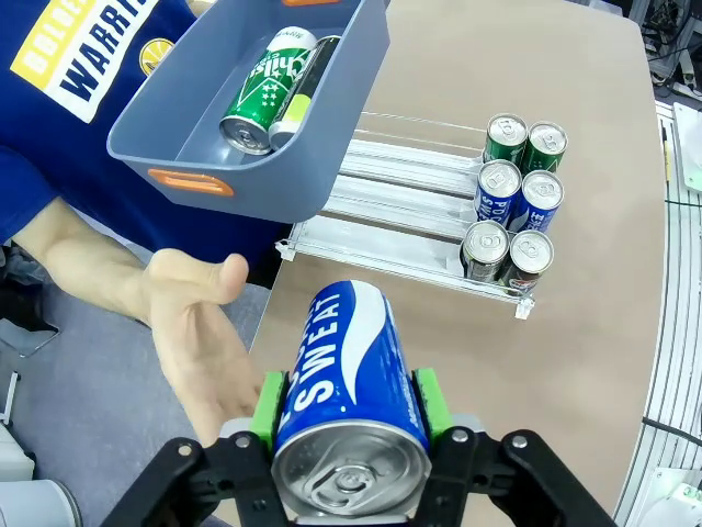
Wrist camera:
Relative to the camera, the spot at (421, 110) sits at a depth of 25.6 inches.
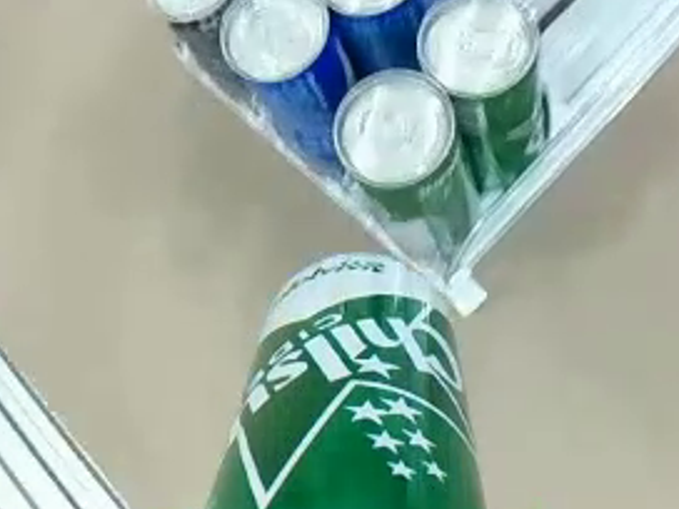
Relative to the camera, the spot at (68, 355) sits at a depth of 21.5 inches.
